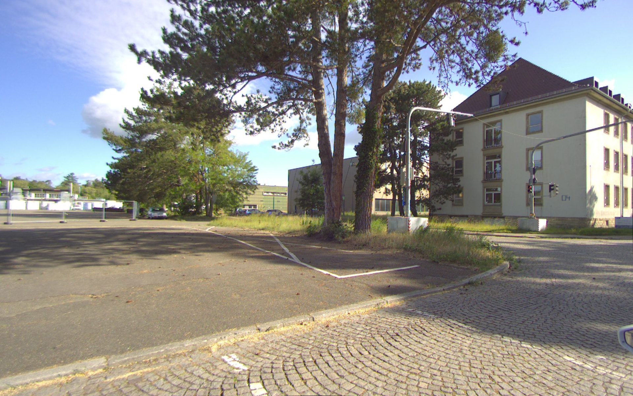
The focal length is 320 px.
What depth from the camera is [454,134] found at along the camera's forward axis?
43.5 m

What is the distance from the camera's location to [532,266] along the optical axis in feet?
28.2

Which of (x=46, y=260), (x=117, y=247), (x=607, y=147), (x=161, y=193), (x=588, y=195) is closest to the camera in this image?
(x=46, y=260)

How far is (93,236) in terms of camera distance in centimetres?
1124

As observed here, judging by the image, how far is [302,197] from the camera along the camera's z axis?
43.9m

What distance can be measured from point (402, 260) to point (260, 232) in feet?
25.8

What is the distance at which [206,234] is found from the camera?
42.2ft

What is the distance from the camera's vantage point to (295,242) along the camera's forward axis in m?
11.6

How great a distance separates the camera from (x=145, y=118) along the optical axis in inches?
1753

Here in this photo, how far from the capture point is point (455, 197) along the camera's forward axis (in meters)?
40.7

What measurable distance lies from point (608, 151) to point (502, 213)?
1165cm

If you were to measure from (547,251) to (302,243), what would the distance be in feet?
29.0

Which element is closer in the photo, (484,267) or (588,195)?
(484,267)

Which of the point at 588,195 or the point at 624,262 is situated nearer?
the point at 624,262

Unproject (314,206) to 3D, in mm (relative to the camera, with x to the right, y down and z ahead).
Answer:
(-708, 844, 45831)

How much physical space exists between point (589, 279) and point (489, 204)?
31.8 metres

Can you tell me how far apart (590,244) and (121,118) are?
4950 centimetres

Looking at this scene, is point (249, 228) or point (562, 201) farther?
point (562, 201)

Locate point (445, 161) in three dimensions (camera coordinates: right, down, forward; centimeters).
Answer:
(1493, -435, 3833)

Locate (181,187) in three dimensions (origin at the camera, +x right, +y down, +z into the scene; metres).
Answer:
(-16.30, -1.46, 38.55)

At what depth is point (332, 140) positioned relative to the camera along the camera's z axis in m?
13.7

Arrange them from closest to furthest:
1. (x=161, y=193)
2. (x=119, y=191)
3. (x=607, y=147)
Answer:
1. (x=607, y=147)
2. (x=119, y=191)
3. (x=161, y=193)

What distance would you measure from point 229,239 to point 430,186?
35.9 metres
